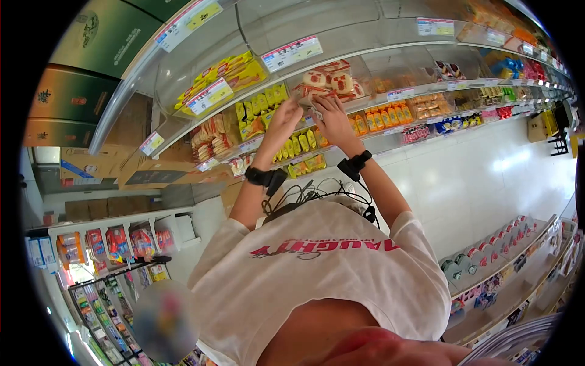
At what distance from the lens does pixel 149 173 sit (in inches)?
24.19

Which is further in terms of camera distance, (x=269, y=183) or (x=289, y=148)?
(x=289, y=148)

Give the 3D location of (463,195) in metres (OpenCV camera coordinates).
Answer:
(1.457, 0.071, 1.278)

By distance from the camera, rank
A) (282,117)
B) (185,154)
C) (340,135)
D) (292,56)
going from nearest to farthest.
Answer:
(292,56), (282,117), (340,135), (185,154)

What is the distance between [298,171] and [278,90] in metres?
0.580

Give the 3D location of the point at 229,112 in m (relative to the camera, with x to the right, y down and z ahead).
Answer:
(-0.293, -0.289, 0.640)

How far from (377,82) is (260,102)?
58.3 centimetres

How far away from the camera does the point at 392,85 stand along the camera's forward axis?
2.513ft

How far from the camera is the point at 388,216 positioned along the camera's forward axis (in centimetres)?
45.7

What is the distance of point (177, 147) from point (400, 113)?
1.010 metres

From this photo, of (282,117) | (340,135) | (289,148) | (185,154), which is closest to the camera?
(282,117)

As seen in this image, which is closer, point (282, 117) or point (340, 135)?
point (282, 117)

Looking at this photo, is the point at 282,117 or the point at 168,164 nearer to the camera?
the point at 282,117

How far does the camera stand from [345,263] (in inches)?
10.34

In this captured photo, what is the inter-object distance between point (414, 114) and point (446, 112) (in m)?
0.223

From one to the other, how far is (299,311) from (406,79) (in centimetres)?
102.2

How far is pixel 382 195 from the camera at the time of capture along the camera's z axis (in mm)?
450

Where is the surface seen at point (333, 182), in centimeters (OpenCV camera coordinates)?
(17.2, -2.9, 114.1)

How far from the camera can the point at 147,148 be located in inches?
14.99

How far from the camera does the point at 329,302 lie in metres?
0.180

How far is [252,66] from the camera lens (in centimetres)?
29.7

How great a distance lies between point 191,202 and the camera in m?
2.038

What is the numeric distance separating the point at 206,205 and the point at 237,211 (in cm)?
170.4
